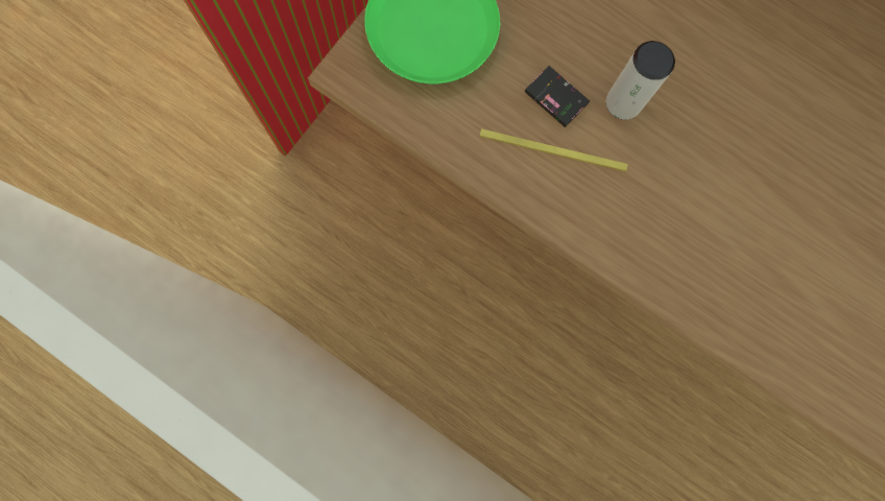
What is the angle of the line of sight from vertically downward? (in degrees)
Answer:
12°
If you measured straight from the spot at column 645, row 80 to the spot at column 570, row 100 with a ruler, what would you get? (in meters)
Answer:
0.13 metres
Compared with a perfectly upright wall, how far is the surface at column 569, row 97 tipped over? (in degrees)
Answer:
90°
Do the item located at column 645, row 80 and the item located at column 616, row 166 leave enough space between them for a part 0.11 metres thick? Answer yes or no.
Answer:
no
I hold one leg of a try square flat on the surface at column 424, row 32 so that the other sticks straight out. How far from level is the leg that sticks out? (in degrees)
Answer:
90°
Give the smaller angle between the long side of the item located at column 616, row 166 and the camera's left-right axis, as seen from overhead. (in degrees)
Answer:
14°
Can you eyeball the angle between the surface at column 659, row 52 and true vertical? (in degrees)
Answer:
90°
